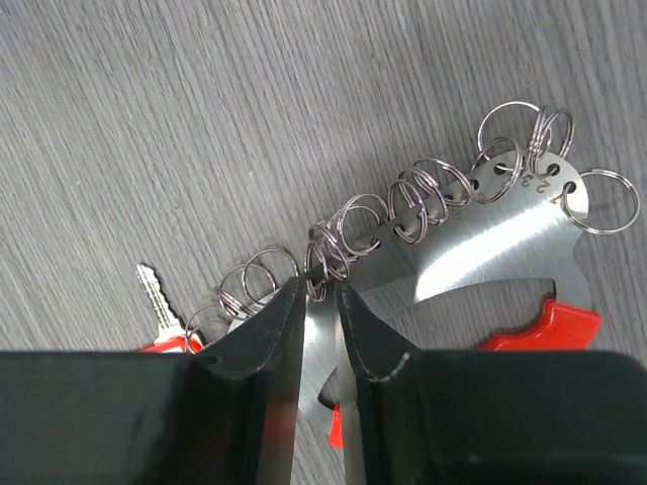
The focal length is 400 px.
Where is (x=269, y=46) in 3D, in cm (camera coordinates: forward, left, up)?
(13.8, 2.0, 6.8)

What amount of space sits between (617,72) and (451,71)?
0.169ft

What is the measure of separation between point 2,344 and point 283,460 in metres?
0.18

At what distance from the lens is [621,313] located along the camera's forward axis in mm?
143

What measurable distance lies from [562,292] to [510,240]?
2.8cm

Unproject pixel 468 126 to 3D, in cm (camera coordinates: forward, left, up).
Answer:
(13.5, -4.9, 4.0)

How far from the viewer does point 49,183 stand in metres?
0.16

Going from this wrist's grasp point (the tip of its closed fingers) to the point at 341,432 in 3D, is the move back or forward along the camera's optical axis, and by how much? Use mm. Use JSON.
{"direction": "forward", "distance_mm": 20}

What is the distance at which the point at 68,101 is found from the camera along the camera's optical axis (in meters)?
0.15

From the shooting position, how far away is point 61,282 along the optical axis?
0.17 m

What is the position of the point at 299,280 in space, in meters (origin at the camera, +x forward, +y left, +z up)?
(0.144, 0.009, -0.014)

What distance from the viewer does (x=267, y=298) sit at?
0.16 metres

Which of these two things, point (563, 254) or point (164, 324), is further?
point (164, 324)

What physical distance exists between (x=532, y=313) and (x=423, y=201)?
0.197 feet

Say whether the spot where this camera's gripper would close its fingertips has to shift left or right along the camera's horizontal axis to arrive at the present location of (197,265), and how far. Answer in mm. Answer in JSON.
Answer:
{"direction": "left", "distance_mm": 50}

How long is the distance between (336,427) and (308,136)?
121 mm

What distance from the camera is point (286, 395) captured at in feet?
0.30

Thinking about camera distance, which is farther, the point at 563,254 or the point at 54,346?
the point at 54,346

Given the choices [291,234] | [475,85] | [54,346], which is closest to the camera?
[475,85]

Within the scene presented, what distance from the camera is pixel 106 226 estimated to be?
0.16 metres

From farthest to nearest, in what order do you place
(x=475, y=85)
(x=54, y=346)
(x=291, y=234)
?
1. (x=54, y=346)
2. (x=291, y=234)
3. (x=475, y=85)

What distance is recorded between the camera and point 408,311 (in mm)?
155

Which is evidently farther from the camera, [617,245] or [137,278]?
[137,278]

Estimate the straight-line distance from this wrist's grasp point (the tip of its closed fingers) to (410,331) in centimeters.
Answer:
4.1

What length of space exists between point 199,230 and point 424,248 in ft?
0.29

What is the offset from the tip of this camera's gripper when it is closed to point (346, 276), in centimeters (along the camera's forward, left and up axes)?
(0.3, -1.1, 0.5)

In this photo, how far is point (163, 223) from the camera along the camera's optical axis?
6.32 inches
